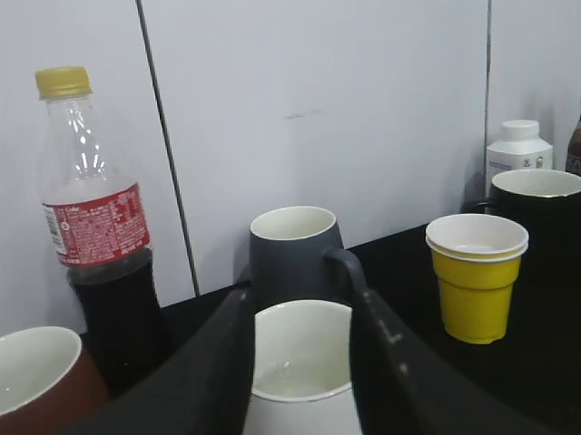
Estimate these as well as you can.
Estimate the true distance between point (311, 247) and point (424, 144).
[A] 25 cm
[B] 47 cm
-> [A]
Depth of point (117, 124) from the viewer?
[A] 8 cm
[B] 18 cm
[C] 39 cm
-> [C]
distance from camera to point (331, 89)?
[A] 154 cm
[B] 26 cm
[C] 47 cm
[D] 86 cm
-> [C]
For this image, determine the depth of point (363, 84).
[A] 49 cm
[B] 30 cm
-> [A]
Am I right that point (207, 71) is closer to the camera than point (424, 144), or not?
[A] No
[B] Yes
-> [B]
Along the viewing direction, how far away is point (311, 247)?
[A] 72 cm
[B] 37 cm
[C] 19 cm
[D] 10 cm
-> [B]
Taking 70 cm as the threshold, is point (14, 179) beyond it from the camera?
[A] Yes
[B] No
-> [B]
